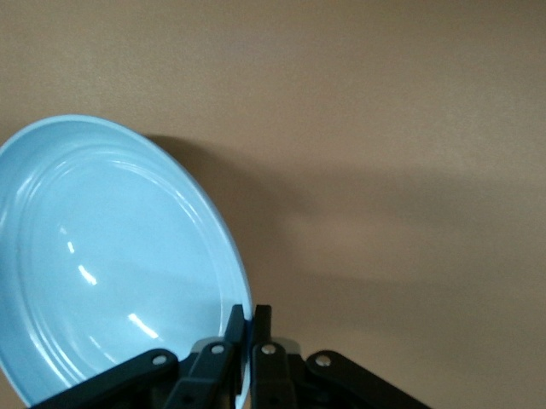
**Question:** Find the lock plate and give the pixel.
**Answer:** I don't see the lock plate anywhere in the frame.

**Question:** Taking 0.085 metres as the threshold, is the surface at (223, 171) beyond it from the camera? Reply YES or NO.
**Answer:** YES

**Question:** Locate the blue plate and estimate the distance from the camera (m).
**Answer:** (103, 256), 0.172 metres

